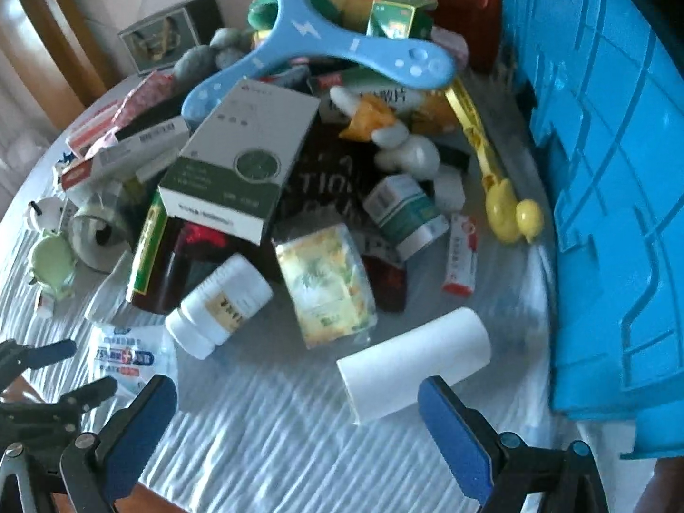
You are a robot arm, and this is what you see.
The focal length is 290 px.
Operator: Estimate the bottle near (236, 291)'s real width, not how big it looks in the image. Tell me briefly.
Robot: About 42 mm, judging by the image.
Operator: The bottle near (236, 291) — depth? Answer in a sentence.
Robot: I'd say 196 mm.
